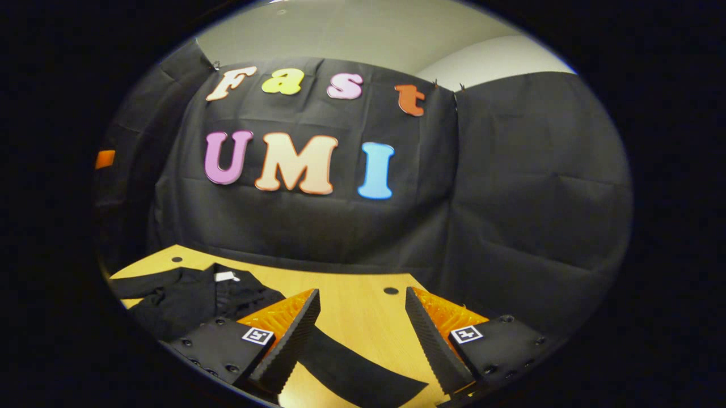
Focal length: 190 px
Tell me the distance from the viewpoint to the point at 254,166.
approx. 74.8 cm
what depth is the yellow wooden worktop at 351,306 at
approx. 48.9 cm
Could you tell me how far apart the yellow wooden worktop at 351,306 and the point at 279,230 really are?
approx. 54.2 cm
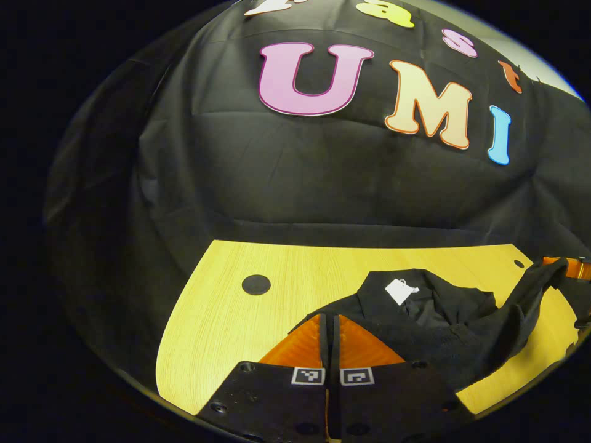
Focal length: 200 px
Tell me the distance from the viewpoint to the point at 181,280.
approx. 64.5 cm
what depth is the black cloth wall at 332,184 at
approx. 52.1 cm
Could you tell me how far apart the black garment at 431,317 and the black cloth wall at 332,184 really are?
approx. 43.6 cm
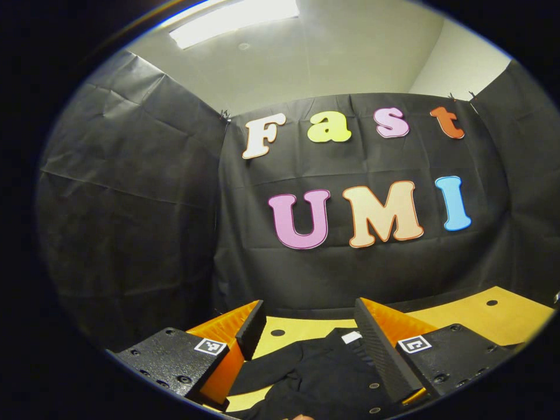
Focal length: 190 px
Tell me the distance from the viewpoint to the point at 272,182.
approx. 92.0 cm
what depth is the point at 354,196 at
approx. 73.6 cm
Could you tell me how far apart the point at 376,343 and the point at 272,182 really are?
approx. 89.1 cm
